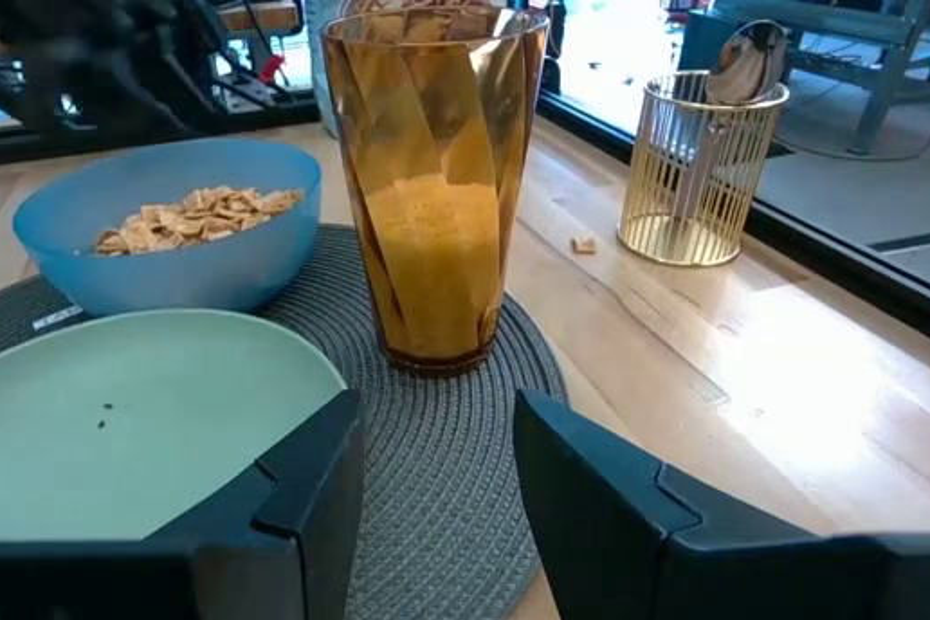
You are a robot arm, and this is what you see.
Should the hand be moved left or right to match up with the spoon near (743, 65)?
Right.
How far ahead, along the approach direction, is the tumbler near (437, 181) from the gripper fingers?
144 millimeters.
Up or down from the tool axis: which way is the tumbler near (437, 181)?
Up.
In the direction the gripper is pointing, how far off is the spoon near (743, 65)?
249 millimeters.
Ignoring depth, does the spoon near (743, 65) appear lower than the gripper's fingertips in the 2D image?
No.
